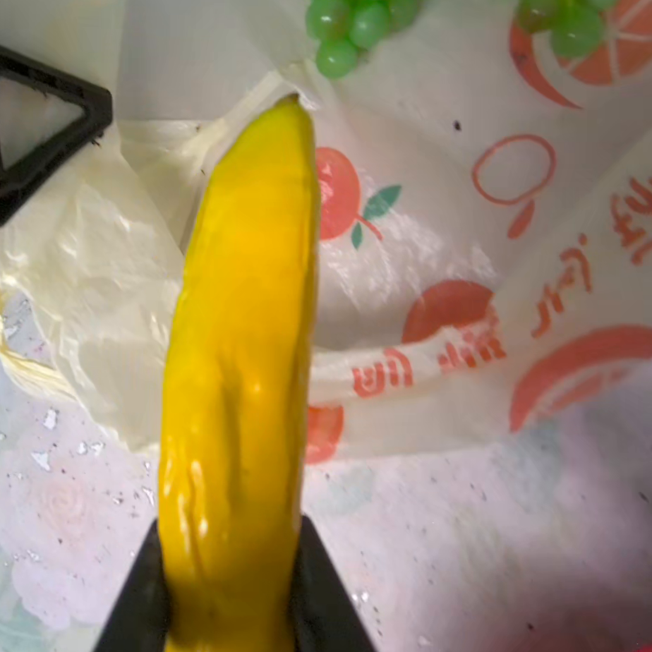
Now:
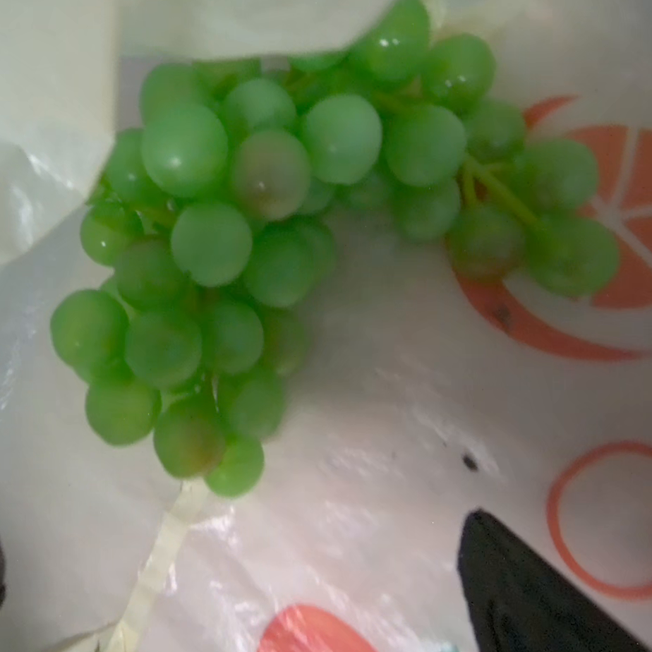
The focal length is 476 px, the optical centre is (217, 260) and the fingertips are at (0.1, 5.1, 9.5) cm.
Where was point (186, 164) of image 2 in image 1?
out of view
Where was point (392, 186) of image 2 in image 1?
out of view
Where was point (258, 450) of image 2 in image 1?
[357, 49]
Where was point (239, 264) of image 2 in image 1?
out of view
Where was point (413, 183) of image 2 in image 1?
out of view
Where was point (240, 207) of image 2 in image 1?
out of view
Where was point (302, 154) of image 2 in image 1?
out of view
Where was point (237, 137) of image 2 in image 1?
out of view
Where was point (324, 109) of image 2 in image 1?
out of view
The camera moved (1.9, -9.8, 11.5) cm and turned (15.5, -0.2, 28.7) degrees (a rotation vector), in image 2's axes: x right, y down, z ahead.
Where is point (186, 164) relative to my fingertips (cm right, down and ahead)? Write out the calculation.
Match in image 1: out of view, so can't triangulate
Estimated depth ≈ 9.7 cm
Right of the camera ≈ -0.6 cm
Down from the camera ≈ -1.8 cm
From the fingertips = (right, down, depth) - fingertips = (-0.6, -1.8, 9.7) - (0.1, 5.1, 9.5) = (-0.7, -6.9, 0.2) cm
Would the fingertips close on that exact spot? no
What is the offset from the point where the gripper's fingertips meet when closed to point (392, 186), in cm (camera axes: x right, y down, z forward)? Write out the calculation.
Match in image 1: out of view, so can't triangulate
Estimated depth ≈ 13.3 cm
Right of the camera ≈ 4.9 cm
Down from the camera ≈ -1.9 cm
From the fingertips = (right, down, depth) - fingertips = (4.9, -1.9, 13.3) - (0.1, 5.1, 9.5) = (4.8, -7.0, 3.8) cm
Would the fingertips close on that exact spot? no
